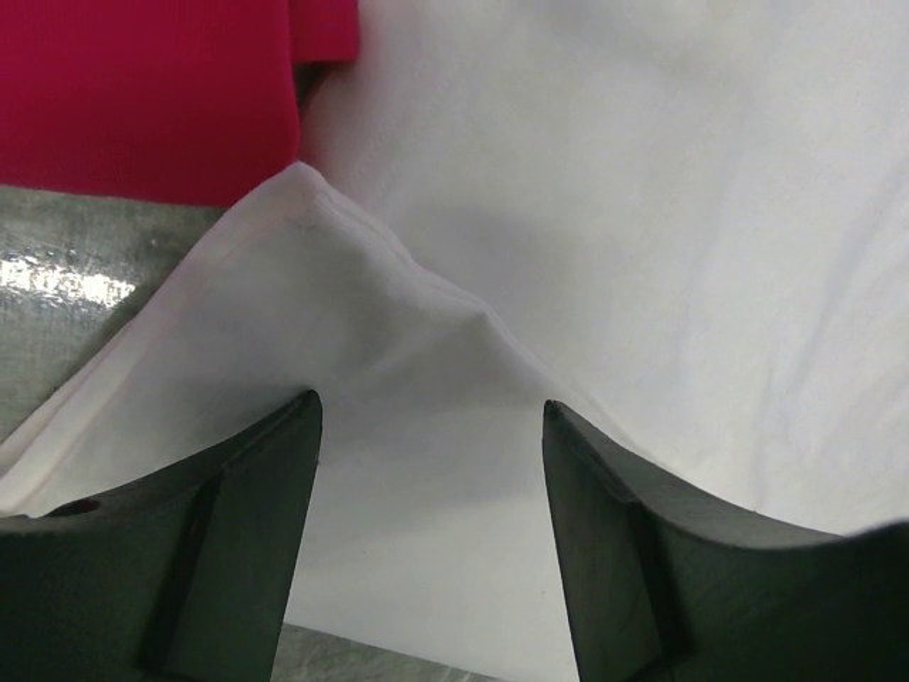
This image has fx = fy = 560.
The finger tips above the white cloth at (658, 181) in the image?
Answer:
no
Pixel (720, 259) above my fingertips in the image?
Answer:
yes
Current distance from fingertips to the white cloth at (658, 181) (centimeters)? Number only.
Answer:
9.6
